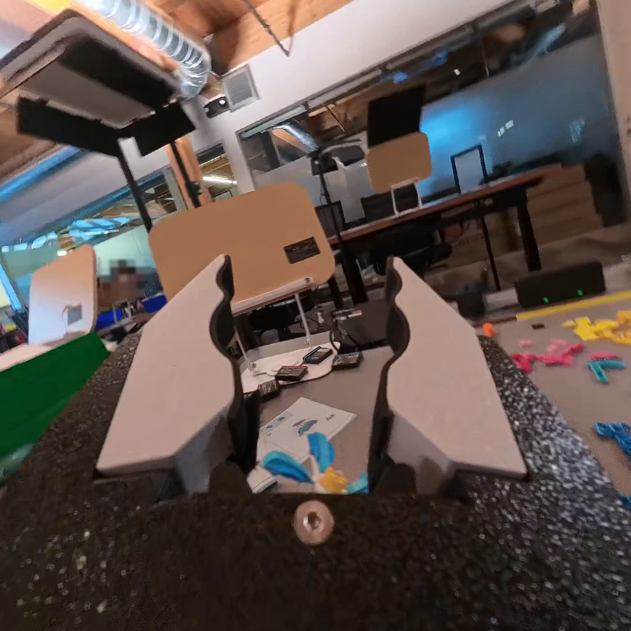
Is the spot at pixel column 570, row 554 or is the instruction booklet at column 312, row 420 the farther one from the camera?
the instruction booklet at column 312, row 420
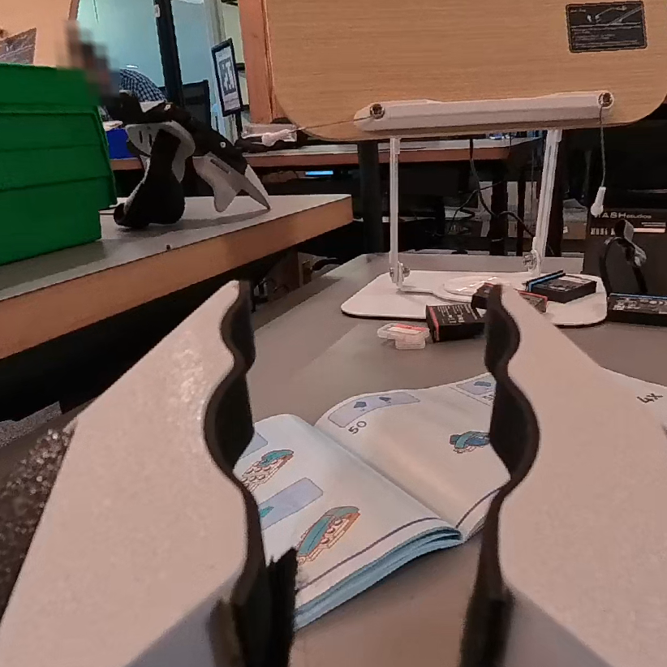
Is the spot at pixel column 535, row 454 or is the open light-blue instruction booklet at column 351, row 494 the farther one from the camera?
the open light-blue instruction booklet at column 351, row 494
